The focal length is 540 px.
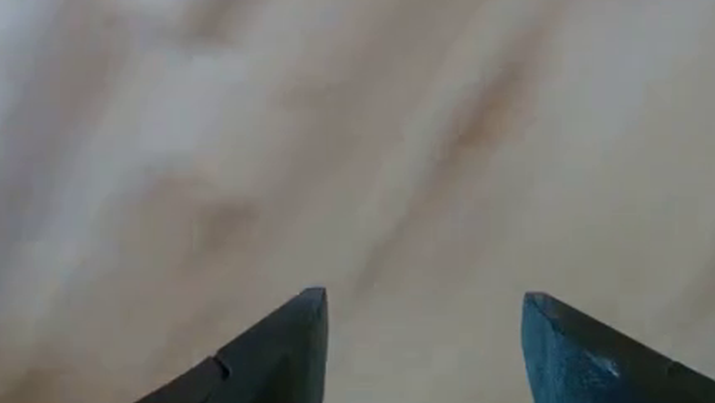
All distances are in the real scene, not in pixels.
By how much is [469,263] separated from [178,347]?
0.122 meters

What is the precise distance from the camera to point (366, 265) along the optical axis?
20.3 cm

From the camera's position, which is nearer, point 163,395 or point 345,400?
point 163,395

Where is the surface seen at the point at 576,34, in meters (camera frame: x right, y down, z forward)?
(0.077, -0.059, 0.188)

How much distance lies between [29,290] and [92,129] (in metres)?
0.075

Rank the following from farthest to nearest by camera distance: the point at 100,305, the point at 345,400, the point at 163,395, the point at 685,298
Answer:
the point at 100,305
the point at 345,400
the point at 685,298
the point at 163,395

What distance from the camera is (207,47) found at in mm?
219

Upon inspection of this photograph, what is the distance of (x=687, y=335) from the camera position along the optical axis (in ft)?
0.582

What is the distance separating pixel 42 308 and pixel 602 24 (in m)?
0.250

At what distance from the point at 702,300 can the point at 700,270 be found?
10 millimetres

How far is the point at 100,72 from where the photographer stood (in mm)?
230

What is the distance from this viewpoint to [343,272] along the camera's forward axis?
0.672 ft

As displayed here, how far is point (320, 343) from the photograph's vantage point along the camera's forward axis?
0.100 m

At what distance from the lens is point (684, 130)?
0.180 m

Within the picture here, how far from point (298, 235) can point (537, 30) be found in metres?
0.115

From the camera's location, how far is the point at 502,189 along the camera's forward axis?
0.632ft

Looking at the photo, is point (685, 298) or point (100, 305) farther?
point (100, 305)

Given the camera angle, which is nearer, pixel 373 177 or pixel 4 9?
pixel 373 177

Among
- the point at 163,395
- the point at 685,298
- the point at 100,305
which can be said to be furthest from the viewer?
the point at 100,305

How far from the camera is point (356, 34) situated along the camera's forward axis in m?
0.206

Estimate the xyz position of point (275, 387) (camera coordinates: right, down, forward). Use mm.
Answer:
(-11, 26, 74)

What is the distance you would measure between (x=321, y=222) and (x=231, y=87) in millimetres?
64

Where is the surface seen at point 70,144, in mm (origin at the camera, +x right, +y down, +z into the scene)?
(-120, -24, 232)
